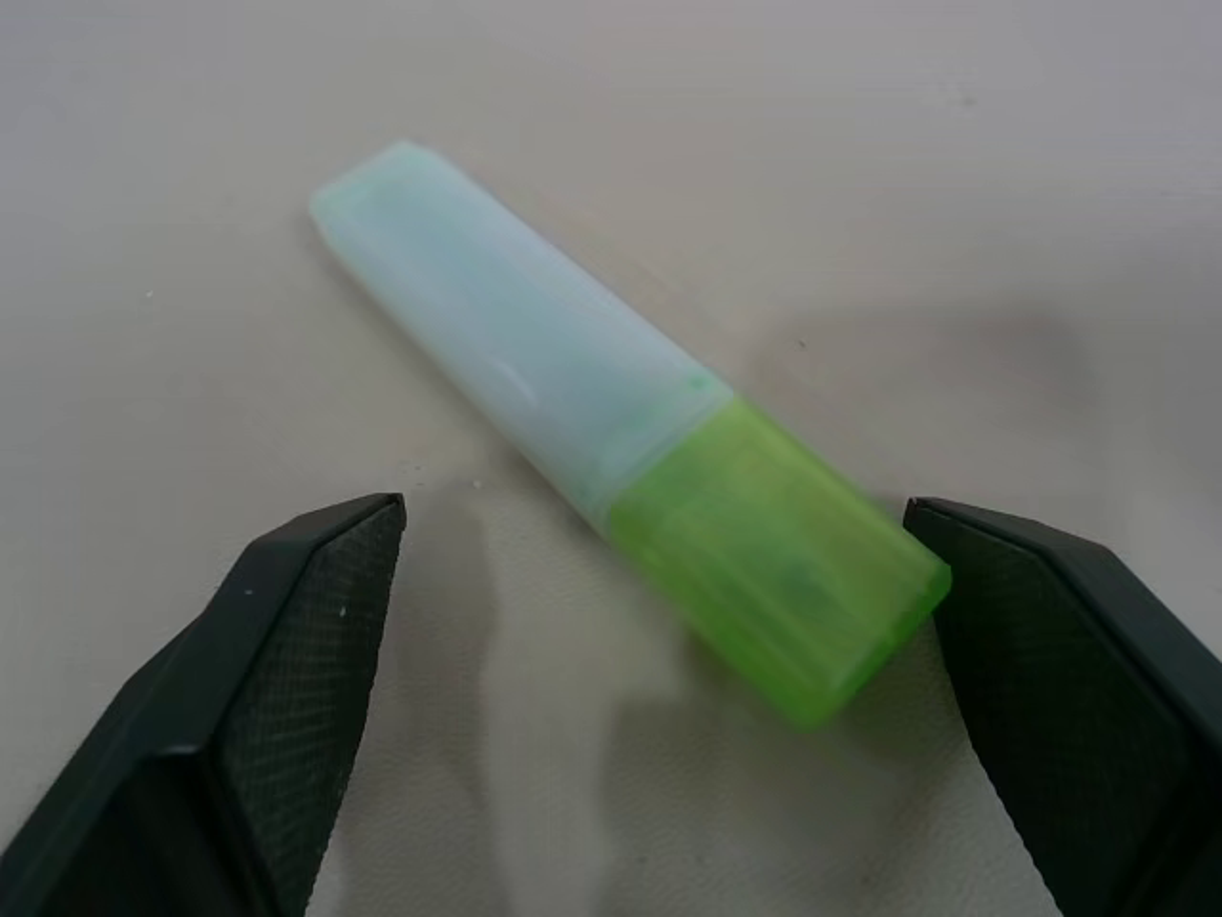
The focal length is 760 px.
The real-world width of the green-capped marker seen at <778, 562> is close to 2.5 cm.
